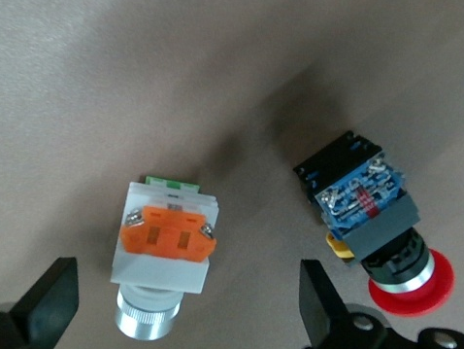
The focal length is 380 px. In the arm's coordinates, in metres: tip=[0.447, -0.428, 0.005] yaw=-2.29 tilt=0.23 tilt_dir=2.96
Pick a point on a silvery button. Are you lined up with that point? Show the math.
Silvery button: pixel (164, 252)
Spot straight below the gripper: (190, 267)
Offset right in the image ≈ -0.010 m
Offset up in the image ≈ 0.016 m
Image right, in the arm's axes = (cos(yaw), sin(yaw)) = (cos(-2.29), sin(-2.29)) = (-0.659, -0.752)
Image up, in the arm's axes = (-sin(yaw), cos(yaw)) = (0.752, -0.659)
Move = offset right · image right + offset up · image up = -0.010 · (-0.659, -0.752) + 0.016 · (0.752, -0.659) = (0.019, -0.003) m
Target = tip + move = (0.447, -0.428) + (0.019, -0.003) = (0.466, -0.431) m
Distance to move = √(0.019² + (-0.003)²) = 0.019 m
Lined up (within 0.02 m)? 0.019 < 0.02, so yes
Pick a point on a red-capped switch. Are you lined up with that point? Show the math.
Red-capped switch: pixel (381, 227)
Spot straight below the gripper: (190, 267)
Offset right in the image ≈ 0.079 m
Offset up in the image ≈ 0.019 m
Image right, in the arm's axes = (cos(yaw), sin(yaw)) = (cos(-2.29), sin(-2.29)) = (-0.659, -0.752)
Image up, in the arm's axes = (-sin(yaw), cos(yaw)) = (0.752, -0.659)
Move = offset right · image right + offset up · image up = 0.079 · (-0.659, -0.752) + 0.019 · (0.752, -0.659) = (-0.038, -0.072) m
Target = tip + move = (0.447, -0.428) + (-0.038, -0.072) = (0.409, -0.500) m
Distance to move = √((-0.038)² + (-0.072)²) = 0.081 m
Lined up (within 0.02 m)? 0.081 ≥ 0.02, so no
